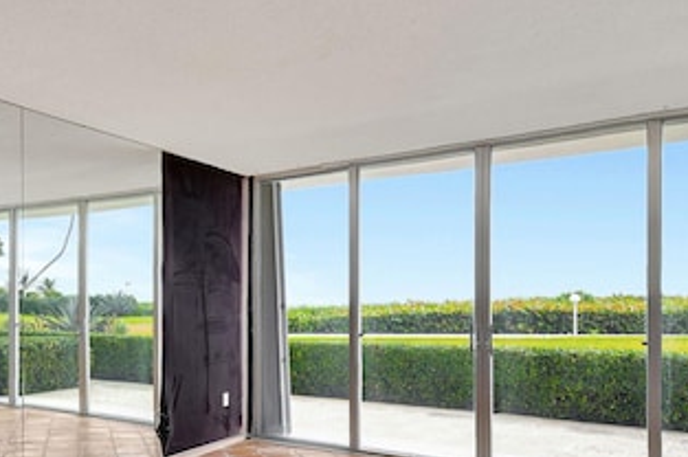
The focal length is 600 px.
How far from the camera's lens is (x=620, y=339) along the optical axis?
431cm

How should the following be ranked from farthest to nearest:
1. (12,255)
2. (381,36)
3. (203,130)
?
(203,130) > (12,255) > (381,36)

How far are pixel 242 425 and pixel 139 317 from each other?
5.10ft

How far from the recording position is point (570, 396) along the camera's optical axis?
4383 mm

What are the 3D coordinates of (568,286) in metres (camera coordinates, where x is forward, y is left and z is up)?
(4.50, -1.52, -0.44)

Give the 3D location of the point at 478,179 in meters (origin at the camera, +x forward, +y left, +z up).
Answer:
(4.75, -0.95, 0.34)

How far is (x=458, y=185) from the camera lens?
16.1 ft

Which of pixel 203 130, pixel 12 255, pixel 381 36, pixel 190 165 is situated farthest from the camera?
pixel 190 165

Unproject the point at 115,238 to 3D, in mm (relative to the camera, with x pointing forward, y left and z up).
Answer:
(4540, 1832, -79)

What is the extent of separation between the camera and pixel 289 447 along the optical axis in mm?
5120

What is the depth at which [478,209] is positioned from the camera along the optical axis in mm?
4740

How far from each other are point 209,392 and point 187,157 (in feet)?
6.62

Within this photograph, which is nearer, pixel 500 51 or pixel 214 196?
pixel 500 51

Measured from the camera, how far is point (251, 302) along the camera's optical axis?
5.55 m

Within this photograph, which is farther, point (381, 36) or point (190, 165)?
point (190, 165)

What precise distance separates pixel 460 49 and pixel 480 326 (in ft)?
7.52

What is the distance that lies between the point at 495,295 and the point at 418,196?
1001 mm

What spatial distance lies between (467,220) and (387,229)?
646 mm

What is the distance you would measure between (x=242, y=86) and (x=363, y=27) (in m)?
0.87

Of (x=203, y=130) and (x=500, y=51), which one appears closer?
(x=500, y=51)

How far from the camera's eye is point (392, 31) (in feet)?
9.08

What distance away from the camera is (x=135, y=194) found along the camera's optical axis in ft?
15.4

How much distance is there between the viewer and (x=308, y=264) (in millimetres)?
5409
